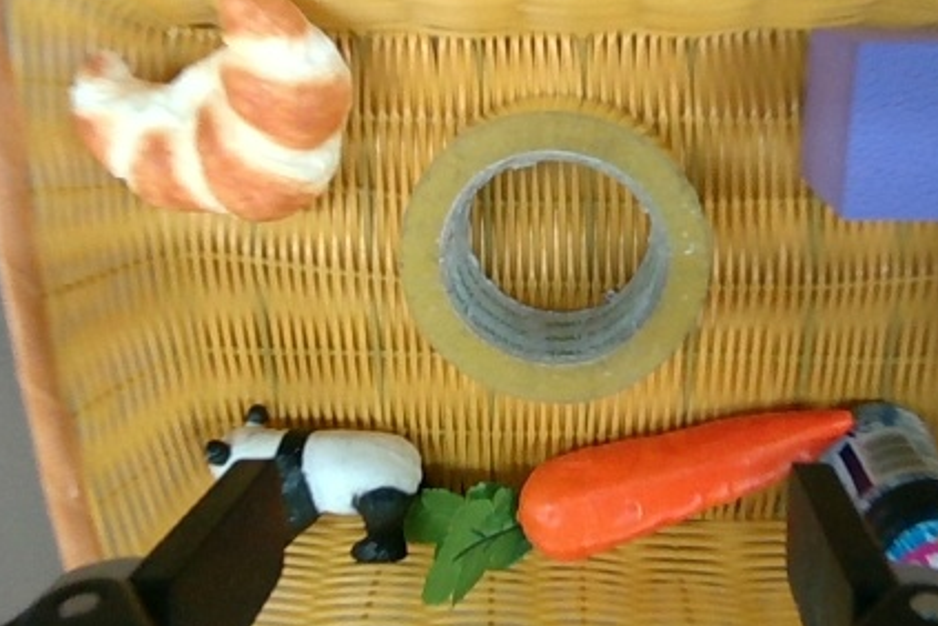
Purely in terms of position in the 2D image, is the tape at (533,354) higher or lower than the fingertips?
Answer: In the 2D image, the tape at (533,354) appears higher than the fingertips.
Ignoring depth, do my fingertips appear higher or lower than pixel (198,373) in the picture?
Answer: In the picture, the fingertips appear lower than pixel (198,373).
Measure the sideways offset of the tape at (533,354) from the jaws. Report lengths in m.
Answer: 0.011 m to the left, roughly.
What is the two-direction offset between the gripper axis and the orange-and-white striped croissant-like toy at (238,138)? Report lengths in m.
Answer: It's 0.113 m to the left and 0.067 m up in the gripper's frame.
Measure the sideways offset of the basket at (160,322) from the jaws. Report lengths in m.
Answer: 0.169 m to the left, roughly.
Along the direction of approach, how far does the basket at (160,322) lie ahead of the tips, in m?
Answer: Roughly 0.194 m ahead of the tips.
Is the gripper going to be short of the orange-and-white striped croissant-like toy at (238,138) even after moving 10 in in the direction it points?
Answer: Nope.
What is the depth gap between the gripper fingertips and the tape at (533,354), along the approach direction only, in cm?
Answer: Close to 15.9 cm.
